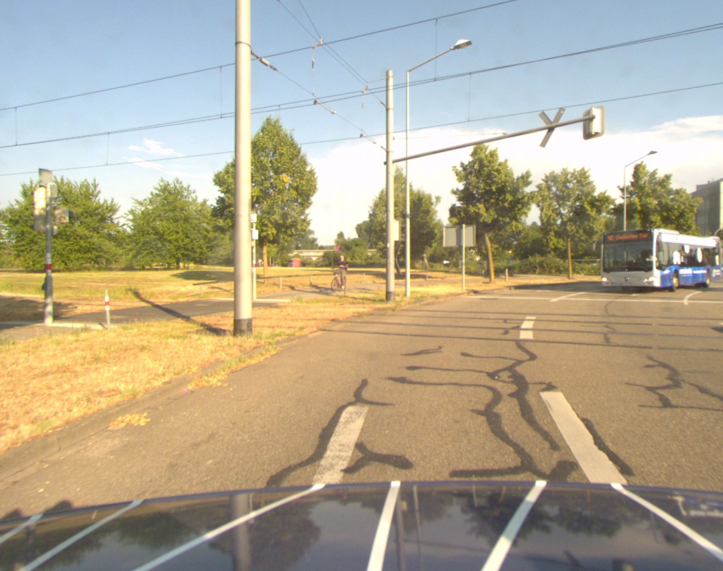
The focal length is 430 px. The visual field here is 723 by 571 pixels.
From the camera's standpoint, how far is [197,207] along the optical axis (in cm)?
4740

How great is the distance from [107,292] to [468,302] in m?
18.9

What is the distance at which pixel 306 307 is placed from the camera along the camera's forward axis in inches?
632

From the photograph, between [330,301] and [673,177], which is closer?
[330,301]

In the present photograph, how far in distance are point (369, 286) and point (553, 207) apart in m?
16.5

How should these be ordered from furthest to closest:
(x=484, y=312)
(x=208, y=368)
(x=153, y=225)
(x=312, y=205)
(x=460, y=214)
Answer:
(x=153, y=225) → (x=460, y=214) → (x=312, y=205) → (x=484, y=312) → (x=208, y=368)

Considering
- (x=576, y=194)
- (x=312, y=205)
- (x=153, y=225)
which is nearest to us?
(x=312, y=205)

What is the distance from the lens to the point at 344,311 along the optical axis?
48.5 ft

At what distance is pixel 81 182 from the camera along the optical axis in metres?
46.7

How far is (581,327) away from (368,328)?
5.36 m

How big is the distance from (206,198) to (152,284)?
1031 inches

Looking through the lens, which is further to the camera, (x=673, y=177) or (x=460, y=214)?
(x=673, y=177)

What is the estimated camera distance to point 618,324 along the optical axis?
419 inches

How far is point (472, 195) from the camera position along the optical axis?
89.8 feet

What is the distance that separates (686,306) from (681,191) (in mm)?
26627

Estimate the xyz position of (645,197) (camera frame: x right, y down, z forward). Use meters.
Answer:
(24.70, -7.62, 34.94)

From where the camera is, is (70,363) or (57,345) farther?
(57,345)

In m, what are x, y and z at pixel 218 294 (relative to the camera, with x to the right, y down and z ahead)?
(-6.54, 0.39, 20.62)

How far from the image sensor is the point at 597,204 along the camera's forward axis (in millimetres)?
29976

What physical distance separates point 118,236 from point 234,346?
43385 millimetres

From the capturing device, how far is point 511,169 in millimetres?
25829

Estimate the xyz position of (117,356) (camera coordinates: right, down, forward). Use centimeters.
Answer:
(-404, 118, 763)

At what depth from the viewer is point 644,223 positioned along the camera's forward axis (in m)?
38.4
